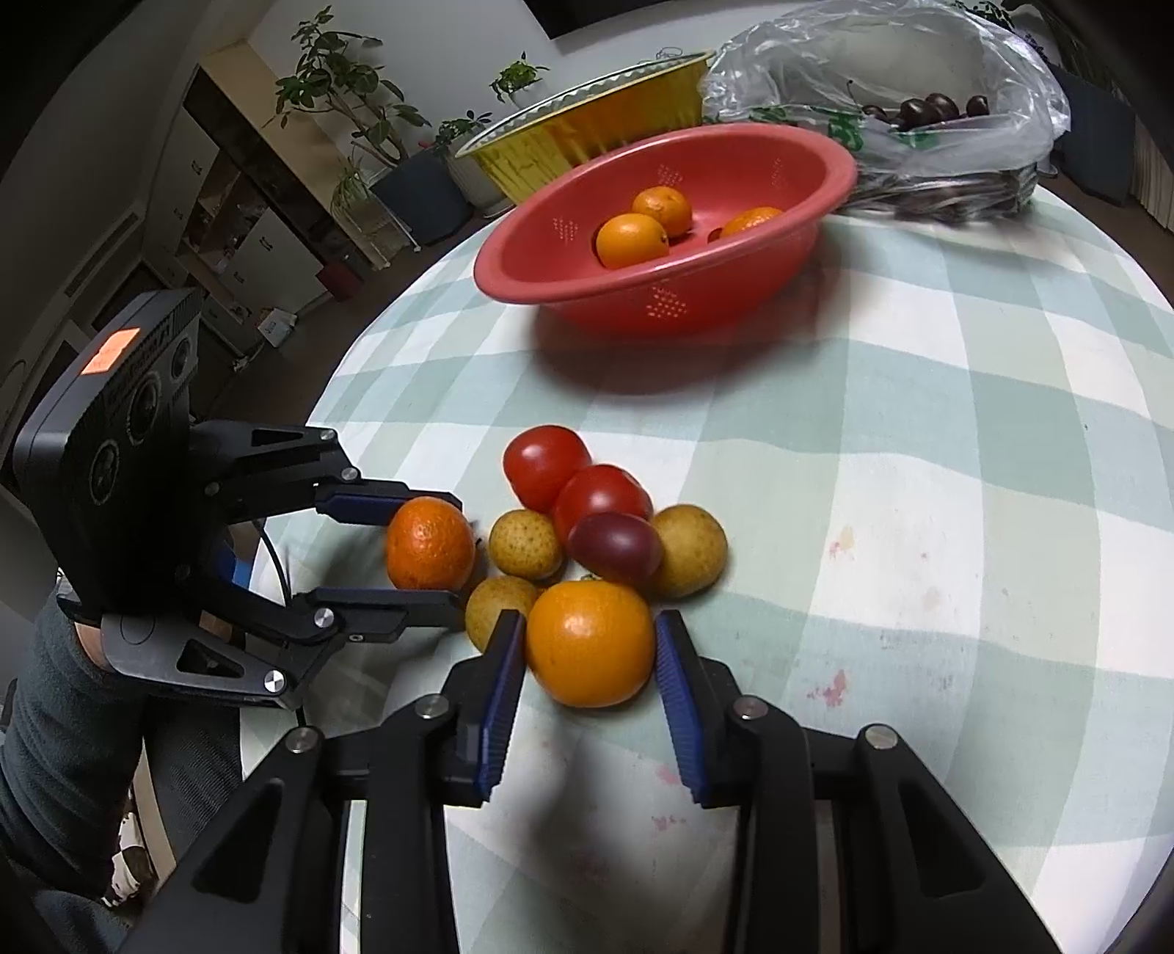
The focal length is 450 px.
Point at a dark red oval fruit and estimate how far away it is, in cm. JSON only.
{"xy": [621, 548], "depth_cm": 11.1}
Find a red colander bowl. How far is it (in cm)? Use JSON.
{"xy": [540, 256], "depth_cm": 22.8}
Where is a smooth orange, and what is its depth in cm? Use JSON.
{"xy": [629, 240], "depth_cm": 20.0}
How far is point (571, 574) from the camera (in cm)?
15.4
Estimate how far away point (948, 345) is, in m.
0.13
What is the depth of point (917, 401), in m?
0.12
